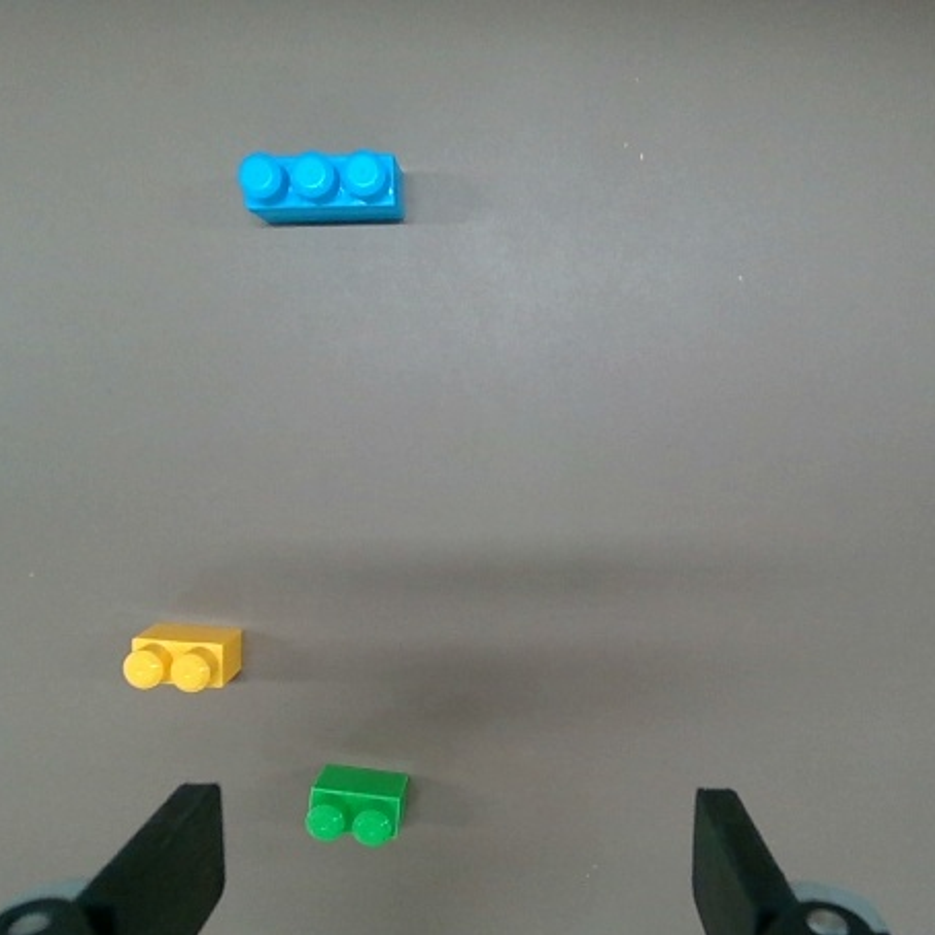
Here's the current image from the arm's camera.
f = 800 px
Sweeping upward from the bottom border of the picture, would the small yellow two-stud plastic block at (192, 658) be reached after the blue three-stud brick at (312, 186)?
no
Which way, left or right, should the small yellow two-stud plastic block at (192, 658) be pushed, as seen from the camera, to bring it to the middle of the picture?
right
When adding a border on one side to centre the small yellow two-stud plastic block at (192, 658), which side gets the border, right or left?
left
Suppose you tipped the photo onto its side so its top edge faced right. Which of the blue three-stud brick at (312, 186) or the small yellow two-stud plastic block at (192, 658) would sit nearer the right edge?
the blue three-stud brick
